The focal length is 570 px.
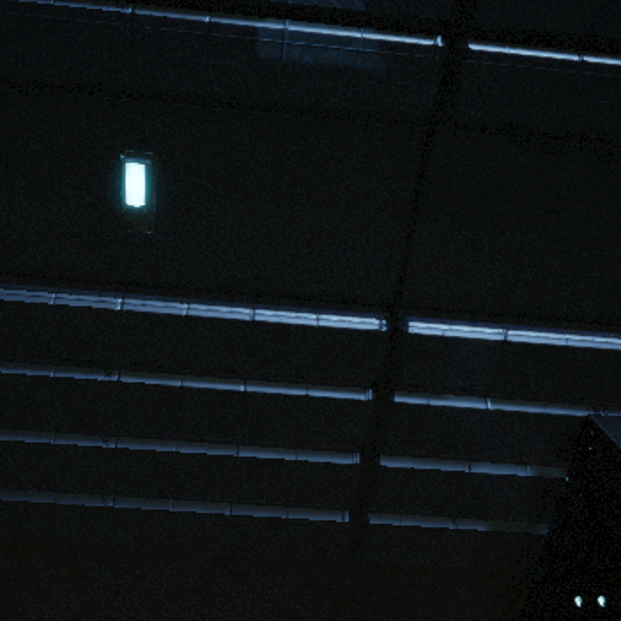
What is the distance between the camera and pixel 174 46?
5070 mm

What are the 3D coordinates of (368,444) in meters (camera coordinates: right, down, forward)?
(0.71, 1.68, 8.01)

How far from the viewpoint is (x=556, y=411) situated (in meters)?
7.70

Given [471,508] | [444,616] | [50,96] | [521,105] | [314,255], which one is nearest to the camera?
[50,96]

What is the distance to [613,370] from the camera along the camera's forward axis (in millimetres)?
7497

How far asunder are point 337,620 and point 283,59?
7937 millimetres

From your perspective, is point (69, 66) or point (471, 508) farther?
point (471, 508)

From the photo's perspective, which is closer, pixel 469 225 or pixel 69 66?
pixel 69 66

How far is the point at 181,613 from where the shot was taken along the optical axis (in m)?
8.84

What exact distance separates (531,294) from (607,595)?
3594 mm

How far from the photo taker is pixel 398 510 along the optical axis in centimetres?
834

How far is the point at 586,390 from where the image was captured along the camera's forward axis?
7.58 metres

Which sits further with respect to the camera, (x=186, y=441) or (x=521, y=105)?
(x=186, y=441)

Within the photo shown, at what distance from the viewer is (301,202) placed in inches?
245

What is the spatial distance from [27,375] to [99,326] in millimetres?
1103

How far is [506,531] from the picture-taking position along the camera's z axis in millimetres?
8505

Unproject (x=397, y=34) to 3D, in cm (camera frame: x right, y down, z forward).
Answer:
(86, -275, 537)

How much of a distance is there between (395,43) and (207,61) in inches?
73.4

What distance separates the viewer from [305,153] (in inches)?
235

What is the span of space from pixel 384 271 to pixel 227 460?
308 centimetres

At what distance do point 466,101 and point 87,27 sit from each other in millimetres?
3859

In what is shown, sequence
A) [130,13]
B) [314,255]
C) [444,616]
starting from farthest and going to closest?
[444,616], [314,255], [130,13]

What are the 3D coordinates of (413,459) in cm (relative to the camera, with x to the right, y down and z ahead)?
(124, 180, 786)
